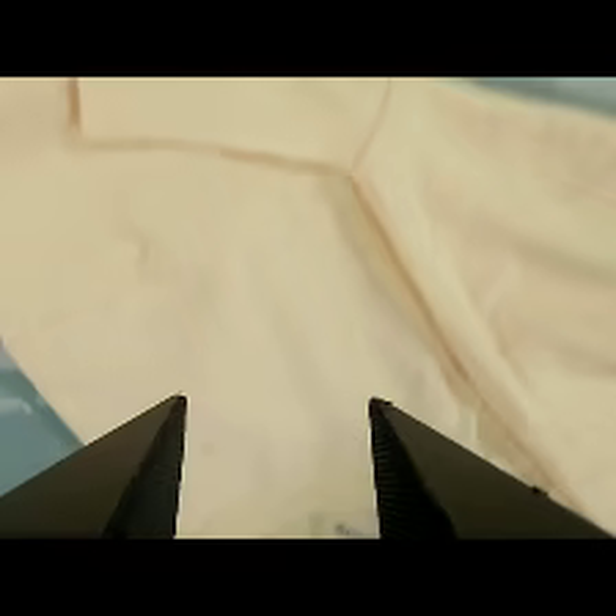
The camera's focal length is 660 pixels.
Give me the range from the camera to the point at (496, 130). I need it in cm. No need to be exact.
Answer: 29 cm
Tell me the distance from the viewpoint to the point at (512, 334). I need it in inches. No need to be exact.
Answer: 14 in
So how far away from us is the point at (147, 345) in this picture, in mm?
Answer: 290 mm
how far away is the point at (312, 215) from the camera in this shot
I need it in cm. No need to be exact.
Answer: 28 cm
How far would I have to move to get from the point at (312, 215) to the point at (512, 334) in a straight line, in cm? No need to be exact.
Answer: 13 cm
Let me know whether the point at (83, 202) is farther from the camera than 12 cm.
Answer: yes
